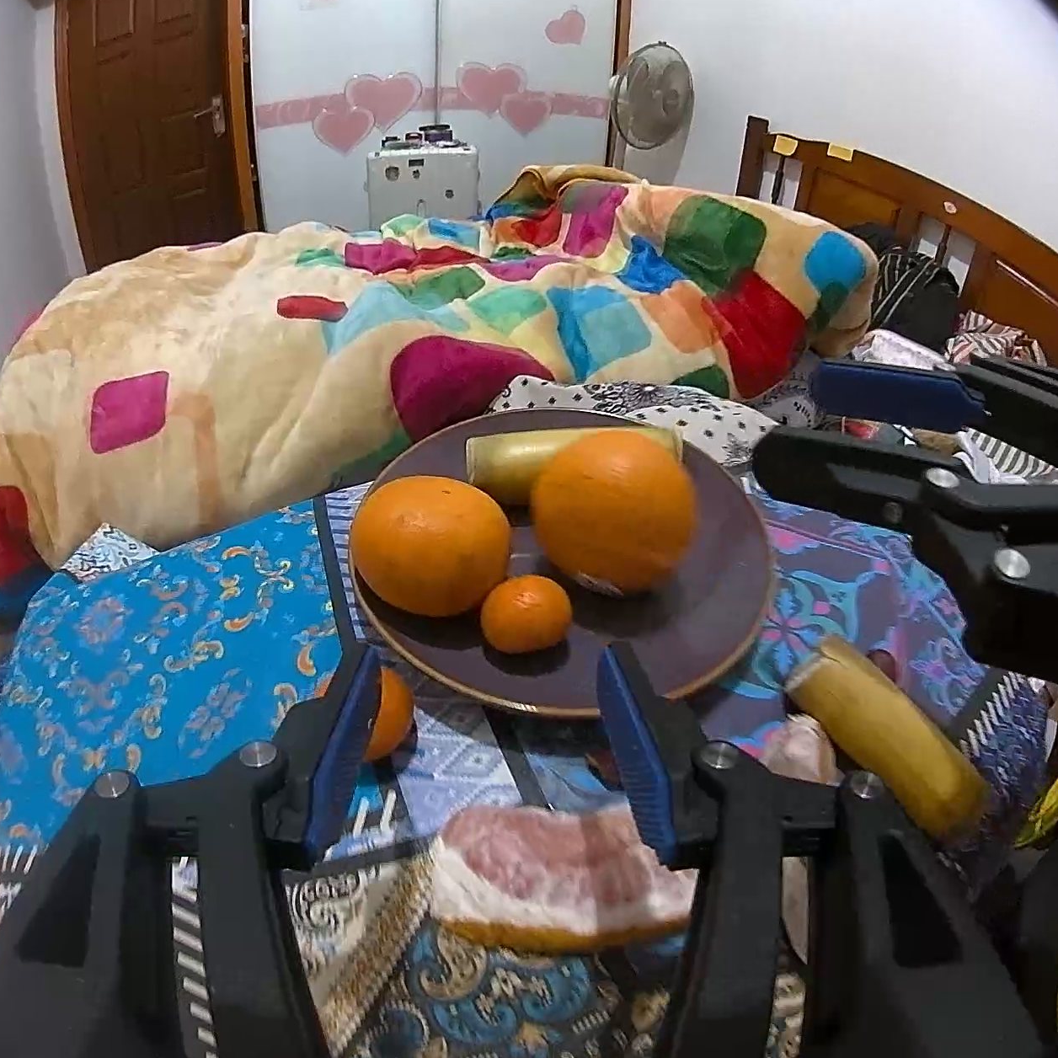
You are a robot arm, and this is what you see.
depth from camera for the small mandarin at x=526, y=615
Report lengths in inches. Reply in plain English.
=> The distance between the lens and the small mandarin at x=526, y=615 is 7.0 in.
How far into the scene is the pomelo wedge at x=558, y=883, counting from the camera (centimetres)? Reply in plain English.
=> The camera sees the pomelo wedge at x=558, y=883 at a depth of 12.3 cm.
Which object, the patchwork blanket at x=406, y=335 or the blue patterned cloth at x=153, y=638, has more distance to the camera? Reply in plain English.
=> Ranking the patchwork blanket at x=406, y=335 and the blue patterned cloth at x=153, y=638 by depth, the farther comes out as the patchwork blanket.
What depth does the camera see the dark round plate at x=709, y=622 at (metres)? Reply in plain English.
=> In camera coordinates, the dark round plate at x=709, y=622 has a depth of 0.198 m.
